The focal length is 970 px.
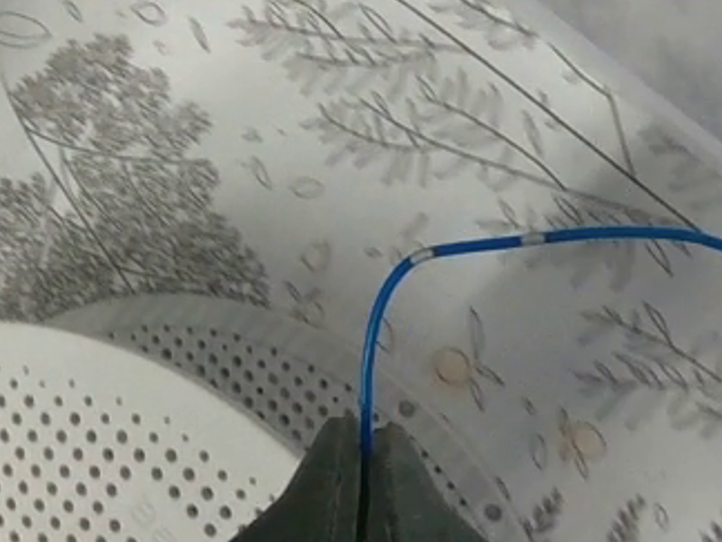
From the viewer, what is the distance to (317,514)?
0.10 meters

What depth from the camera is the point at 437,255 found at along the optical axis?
0.707 feet

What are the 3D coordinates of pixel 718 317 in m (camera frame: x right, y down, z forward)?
(0.074, 0.010, 0.198)

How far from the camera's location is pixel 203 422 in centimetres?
16.3

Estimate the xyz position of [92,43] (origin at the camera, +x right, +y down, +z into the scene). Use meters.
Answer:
(-0.067, -0.057, 0.246)

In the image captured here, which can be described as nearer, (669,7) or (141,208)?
(669,7)

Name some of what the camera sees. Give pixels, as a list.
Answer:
- short blue cable (602, 233)

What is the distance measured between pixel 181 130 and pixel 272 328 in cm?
5.4

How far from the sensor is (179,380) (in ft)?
0.54

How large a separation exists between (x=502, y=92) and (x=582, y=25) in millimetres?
21

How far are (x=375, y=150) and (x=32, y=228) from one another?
9.8cm

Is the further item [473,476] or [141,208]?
[141,208]

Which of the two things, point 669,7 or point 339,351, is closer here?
point 669,7

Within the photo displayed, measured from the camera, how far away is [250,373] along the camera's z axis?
21.8 centimetres

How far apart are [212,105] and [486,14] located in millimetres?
69

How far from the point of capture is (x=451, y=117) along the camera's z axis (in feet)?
0.71

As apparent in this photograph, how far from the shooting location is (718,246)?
0.20 metres

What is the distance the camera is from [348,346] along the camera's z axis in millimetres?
226
